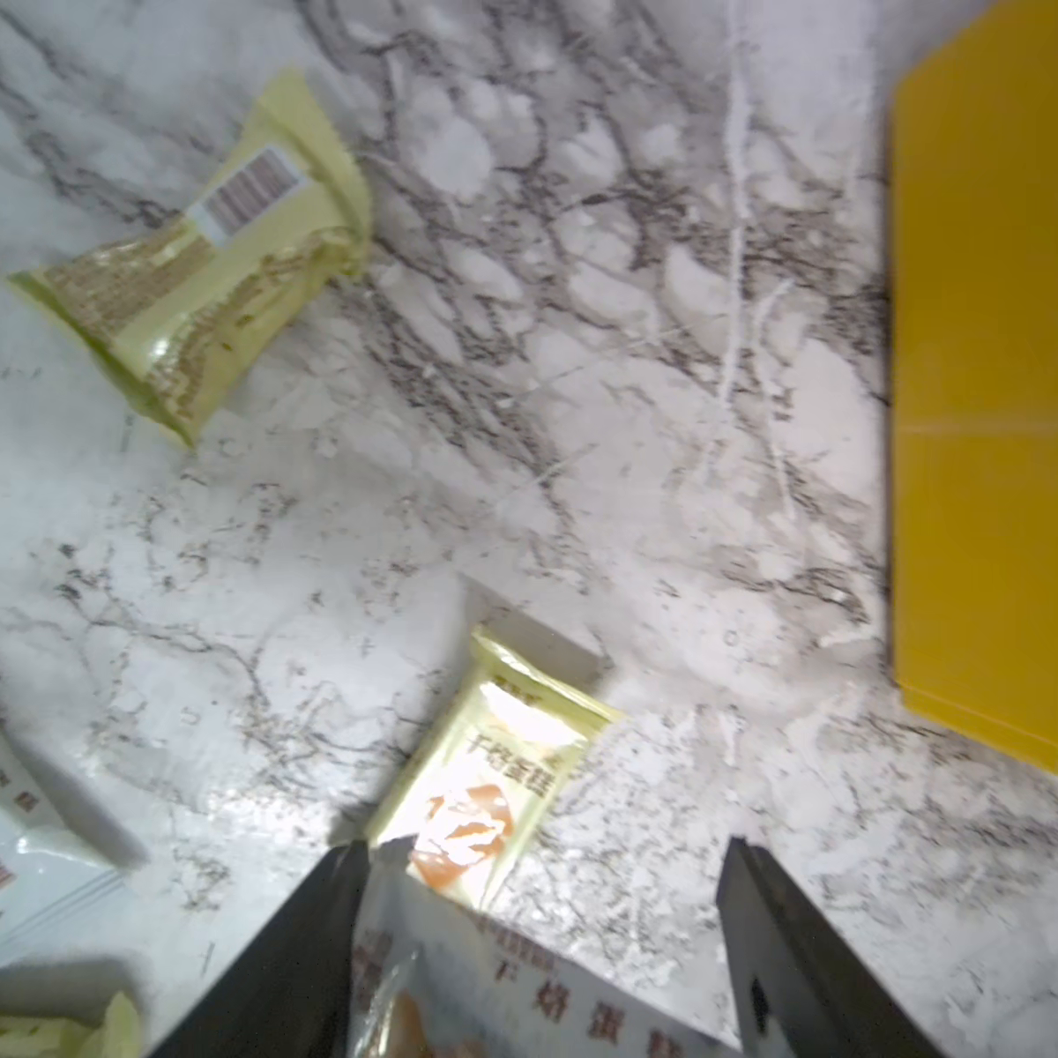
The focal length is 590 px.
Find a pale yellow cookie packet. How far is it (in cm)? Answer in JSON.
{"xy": [175, 302], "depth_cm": 13.1}
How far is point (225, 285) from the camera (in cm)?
13.2
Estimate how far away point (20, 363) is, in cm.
14.5
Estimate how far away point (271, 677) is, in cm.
16.7
